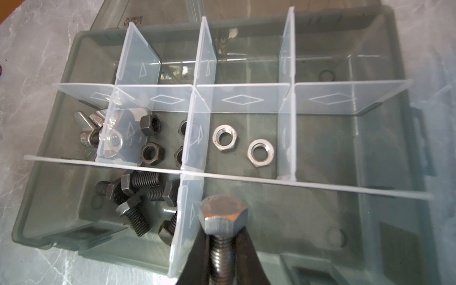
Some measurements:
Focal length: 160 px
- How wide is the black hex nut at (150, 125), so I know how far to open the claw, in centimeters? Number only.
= 2.1
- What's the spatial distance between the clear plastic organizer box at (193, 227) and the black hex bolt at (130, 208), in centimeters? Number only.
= 6.4
